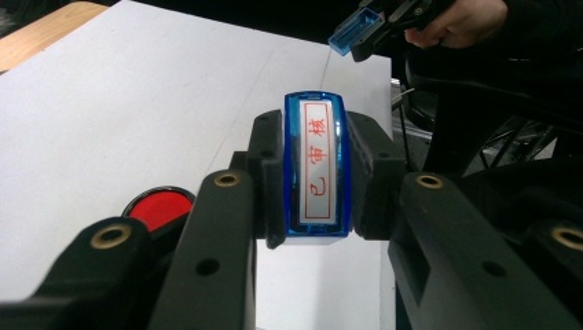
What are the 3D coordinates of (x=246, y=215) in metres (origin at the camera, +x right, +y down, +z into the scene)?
(-0.010, 0.011, 0.068)

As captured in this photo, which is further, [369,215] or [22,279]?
[22,279]

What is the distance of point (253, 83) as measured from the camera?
0.426m

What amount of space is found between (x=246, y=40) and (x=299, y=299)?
41.9 cm

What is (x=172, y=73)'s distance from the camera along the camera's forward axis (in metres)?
0.418

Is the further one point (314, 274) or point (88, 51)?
point (88, 51)

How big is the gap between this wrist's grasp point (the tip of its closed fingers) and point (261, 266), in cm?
17.6

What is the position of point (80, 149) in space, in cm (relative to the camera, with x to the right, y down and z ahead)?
(-22.3, -1.7, 31.3)

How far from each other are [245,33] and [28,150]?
35.6 centimetres

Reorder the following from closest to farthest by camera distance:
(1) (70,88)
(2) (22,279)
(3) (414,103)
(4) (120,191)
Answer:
(2) (22,279)
(4) (120,191)
(1) (70,88)
(3) (414,103)

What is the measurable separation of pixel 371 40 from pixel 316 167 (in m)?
0.233

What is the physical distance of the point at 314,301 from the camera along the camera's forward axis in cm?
24.1

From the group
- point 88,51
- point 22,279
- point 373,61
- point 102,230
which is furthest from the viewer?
point 373,61

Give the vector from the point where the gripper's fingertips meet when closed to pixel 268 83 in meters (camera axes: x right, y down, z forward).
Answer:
(-0.037, -0.114, 0.323)

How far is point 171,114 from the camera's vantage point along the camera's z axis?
1.192ft

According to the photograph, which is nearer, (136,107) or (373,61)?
(136,107)

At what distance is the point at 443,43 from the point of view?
335 mm

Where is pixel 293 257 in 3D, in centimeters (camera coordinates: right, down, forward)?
(0.2, 8.2, 26.4)

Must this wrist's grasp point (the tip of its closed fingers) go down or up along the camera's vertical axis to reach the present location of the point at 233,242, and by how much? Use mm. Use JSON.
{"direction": "down", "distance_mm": 20}

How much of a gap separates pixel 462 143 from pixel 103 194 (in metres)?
0.450

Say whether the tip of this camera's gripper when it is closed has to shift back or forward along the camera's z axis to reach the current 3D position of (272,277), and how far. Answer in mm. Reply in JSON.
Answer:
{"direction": "forward", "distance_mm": 143}

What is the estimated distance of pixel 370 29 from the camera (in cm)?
28.3

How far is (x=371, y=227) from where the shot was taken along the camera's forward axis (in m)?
0.092

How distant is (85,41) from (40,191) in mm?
278

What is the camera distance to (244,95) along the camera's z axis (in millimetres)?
405

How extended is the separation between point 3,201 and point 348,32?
354mm

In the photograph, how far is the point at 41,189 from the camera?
277mm
